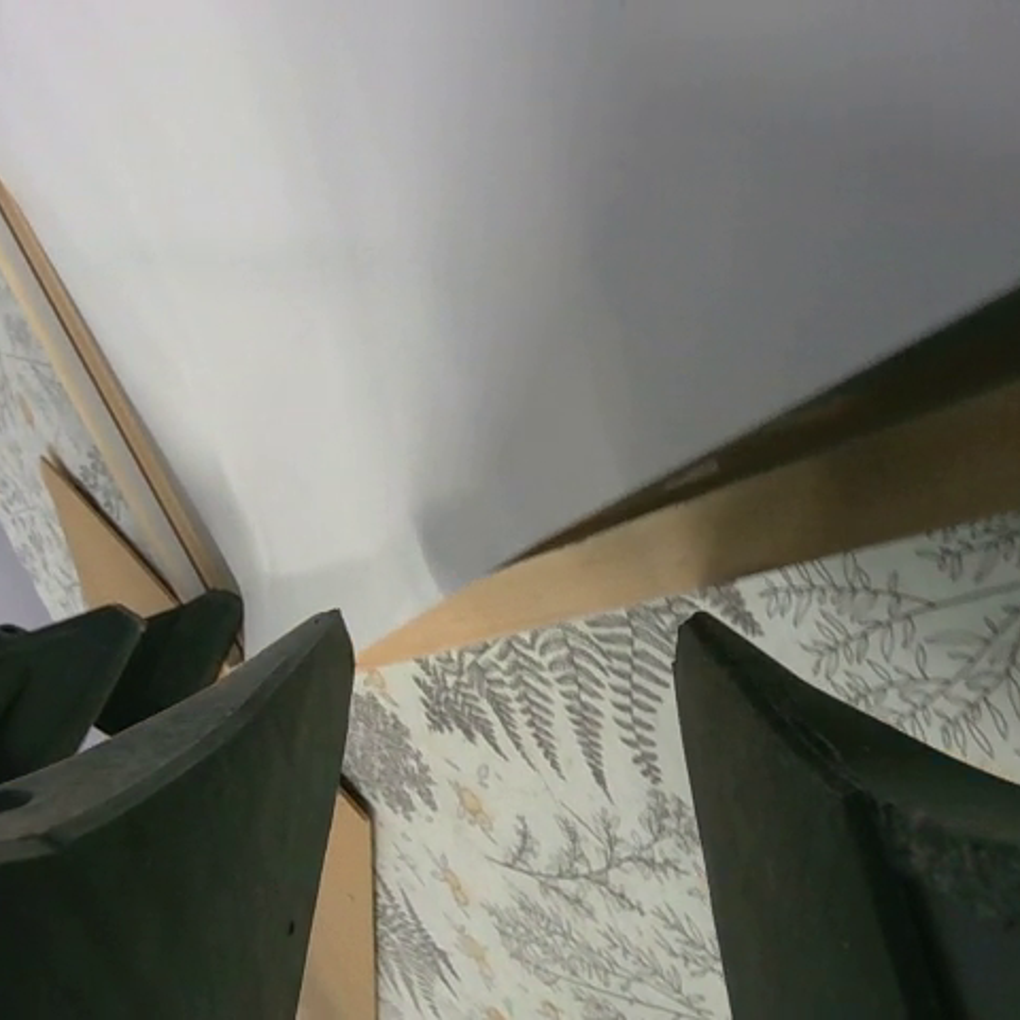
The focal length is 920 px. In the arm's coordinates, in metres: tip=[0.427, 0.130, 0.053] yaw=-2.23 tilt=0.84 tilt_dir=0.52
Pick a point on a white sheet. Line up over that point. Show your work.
White sheet: at (479, 243)
Where the gripper would land: (623, 562)
Gap right in the image ~ -0.058 m
Gap up in the image ~ 0.040 m
Image right, in the arm's axes = (cos(yaw), sin(yaw)) = (cos(-2.23), sin(-2.23)) = (-0.612, -0.790)
Image up, in the arm's axes = (-sin(yaw), cos(yaw)) = (0.790, -0.612)
Move = gap right * image right + gap up * image up = -0.058 * (-0.612, -0.790) + 0.040 * (0.790, -0.612) = (0.067, 0.021) m
Goal = tip + move = (0.427, 0.130) + (0.067, 0.021) = (0.494, 0.151) m
Distance to move = sqrt(0.067**2 + 0.021**2) = 0.070 m
Lined up before moving (within 0.02 m)? 0.070 >= 0.02, so no
